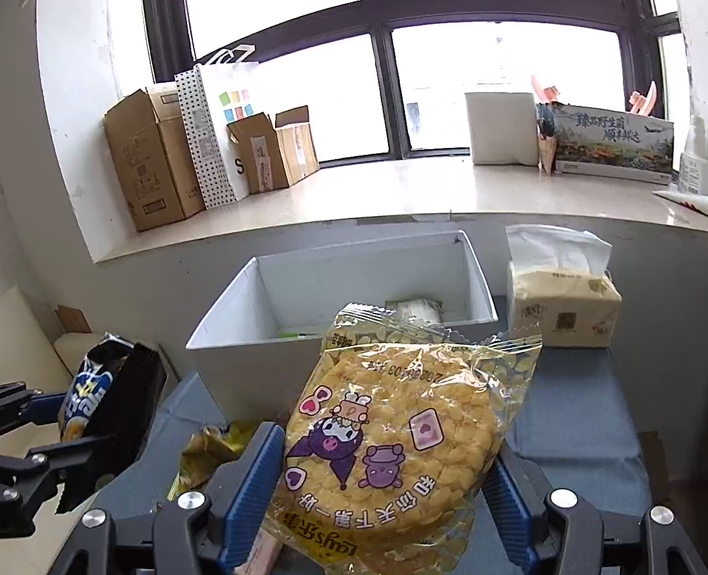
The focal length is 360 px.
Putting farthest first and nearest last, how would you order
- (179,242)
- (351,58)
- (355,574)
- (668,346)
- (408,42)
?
(351,58), (408,42), (179,242), (668,346), (355,574)

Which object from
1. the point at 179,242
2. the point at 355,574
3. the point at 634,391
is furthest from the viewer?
the point at 179,242

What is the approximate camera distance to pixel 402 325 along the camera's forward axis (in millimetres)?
136

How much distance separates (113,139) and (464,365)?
1110 millimetres

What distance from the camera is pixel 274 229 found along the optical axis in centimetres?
59.1

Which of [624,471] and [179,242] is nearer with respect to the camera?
[624,471]

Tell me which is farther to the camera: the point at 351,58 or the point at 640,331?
the point at 351,58

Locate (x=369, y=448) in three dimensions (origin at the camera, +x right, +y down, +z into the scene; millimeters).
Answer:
(4, 48, 99)

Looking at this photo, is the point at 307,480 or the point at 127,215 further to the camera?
the point at 127,215

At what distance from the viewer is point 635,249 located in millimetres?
407

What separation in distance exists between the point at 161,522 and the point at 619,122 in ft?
2.884

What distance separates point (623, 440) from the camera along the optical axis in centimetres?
24.8

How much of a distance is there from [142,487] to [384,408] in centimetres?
37.1

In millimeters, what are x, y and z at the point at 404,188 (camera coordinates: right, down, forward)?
(93, -191, 664)

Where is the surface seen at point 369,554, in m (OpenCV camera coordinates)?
(0.003, 0.075, 0.080)

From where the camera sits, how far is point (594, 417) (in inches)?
11.15

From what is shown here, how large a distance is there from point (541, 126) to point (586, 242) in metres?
0.465

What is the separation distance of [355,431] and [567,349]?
1.242 ft

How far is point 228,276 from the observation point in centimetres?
67.2

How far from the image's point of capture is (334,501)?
0.288ft

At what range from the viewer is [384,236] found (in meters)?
0.536

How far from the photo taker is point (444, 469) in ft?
0.281

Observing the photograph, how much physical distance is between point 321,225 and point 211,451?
0.377 m
